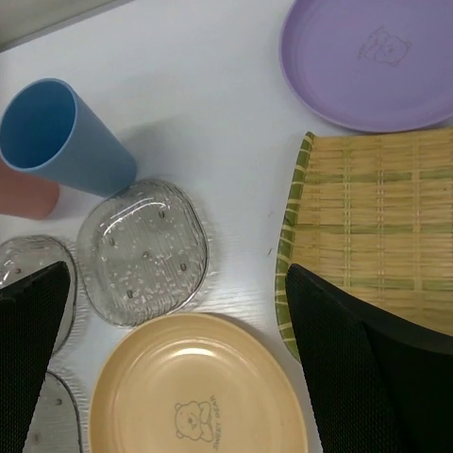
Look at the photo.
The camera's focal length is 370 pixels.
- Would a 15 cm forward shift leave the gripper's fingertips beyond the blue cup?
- No
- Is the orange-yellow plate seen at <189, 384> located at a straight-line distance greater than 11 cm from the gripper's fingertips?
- Yes
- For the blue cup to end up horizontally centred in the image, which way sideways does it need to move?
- Right
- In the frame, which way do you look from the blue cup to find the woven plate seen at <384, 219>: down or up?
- Down
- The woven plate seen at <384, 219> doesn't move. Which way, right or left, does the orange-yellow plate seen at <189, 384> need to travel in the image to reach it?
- Right
